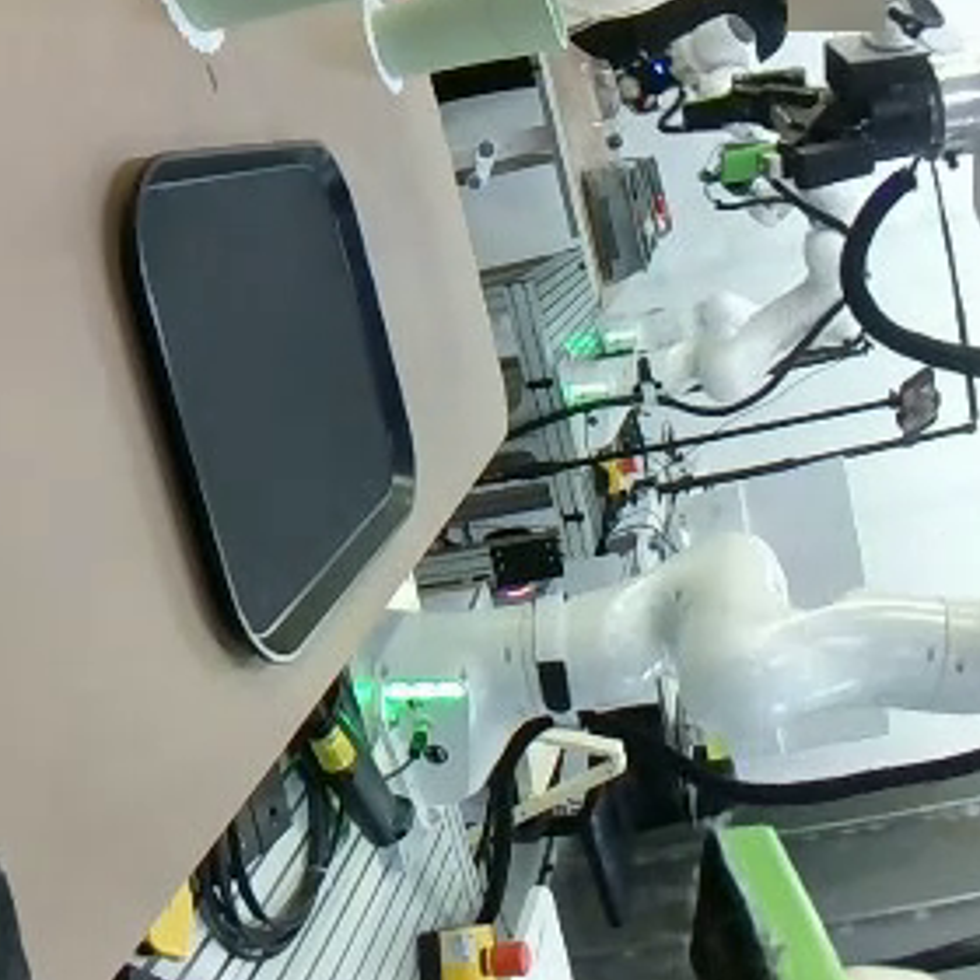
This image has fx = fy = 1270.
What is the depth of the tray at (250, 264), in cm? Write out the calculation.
Physical size ≈ 26.4 cm
Edges: (218, 153), (332, 608)
Apparent size = sqrt((332 - 218)^2 + (608 - 153)^2) = 469 px
Distance = focal length * physical size / apparent size = 1270 * 26.4 / 469 = 71.5 cm
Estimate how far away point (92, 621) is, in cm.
49.8
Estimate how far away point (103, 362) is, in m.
0.540
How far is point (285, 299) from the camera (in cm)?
74.9
